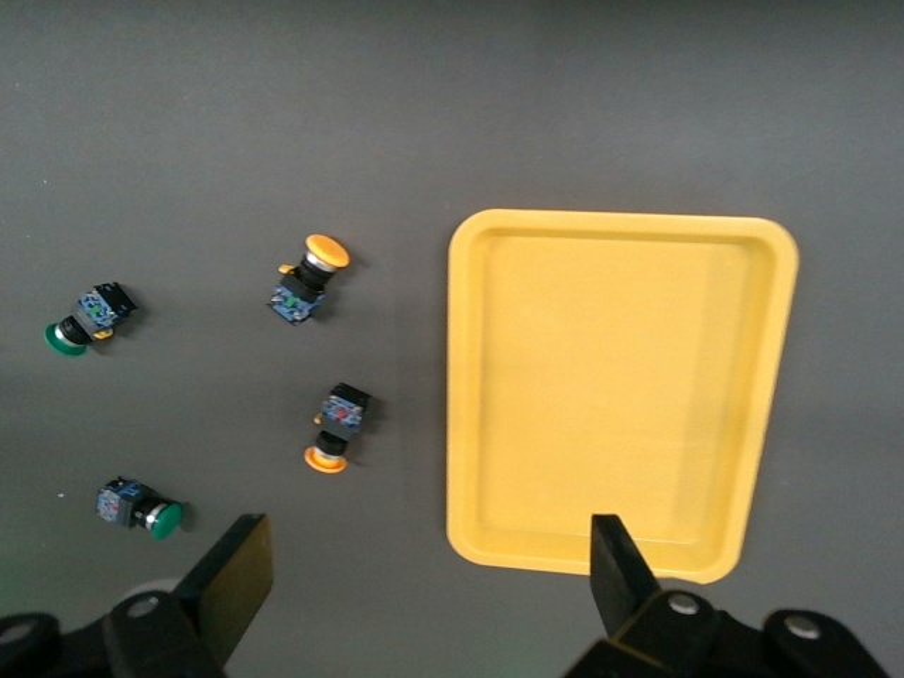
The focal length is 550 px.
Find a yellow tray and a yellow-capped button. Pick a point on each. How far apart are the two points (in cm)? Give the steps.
Yellow tray: at (616, 339), depth ≈ 47.4 cm
Yellow-capped button: at (325, 247), depth ≈ 46.2 cm
Offset across the image ≈ 26.1 cm
Depth offset = 47.4 - 46.2 = 1.2 cm
Distance = √(offset across the image² + depth offset²) = √(26.1² + 1.2²) = 26.1 cm
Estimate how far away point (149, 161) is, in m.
0.486
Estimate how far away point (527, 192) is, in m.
0.450
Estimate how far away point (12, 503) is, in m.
0.624
